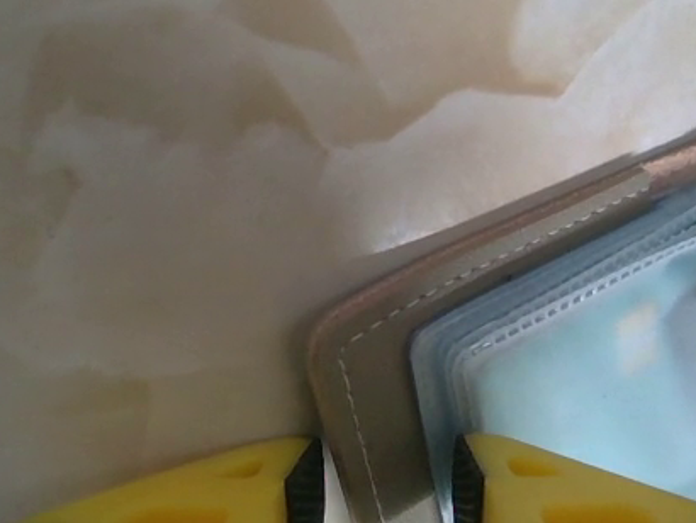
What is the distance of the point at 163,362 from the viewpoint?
0.079 m

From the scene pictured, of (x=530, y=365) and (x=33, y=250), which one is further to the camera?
(x=530, y=365)

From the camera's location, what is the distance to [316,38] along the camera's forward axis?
0.071m

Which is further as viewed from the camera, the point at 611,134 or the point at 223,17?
the point at 611,134

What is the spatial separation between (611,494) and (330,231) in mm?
43

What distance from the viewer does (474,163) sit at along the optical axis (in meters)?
0.086

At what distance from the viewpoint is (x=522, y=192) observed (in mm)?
92

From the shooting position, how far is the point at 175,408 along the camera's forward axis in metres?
0.082

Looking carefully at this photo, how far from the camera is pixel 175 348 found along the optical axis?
79mm

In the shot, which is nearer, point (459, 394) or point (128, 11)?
point (128, 11)

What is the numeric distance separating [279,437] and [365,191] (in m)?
0.035

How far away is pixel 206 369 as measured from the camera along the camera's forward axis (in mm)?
81

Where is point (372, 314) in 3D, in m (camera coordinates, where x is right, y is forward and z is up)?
(0.003, 0.086, -0.007)

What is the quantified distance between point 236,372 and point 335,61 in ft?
0.128

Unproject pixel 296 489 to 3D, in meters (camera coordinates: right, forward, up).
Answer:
(-0.006, 0.080, -0.026)

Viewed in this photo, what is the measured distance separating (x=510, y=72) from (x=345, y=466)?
5.7 cm

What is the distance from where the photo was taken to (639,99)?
3.72 inches

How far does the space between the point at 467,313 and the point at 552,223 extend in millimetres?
19

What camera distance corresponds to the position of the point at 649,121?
9.7 centimetres

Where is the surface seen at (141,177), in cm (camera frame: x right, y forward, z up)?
(-2.1, 6.9, 0.9)
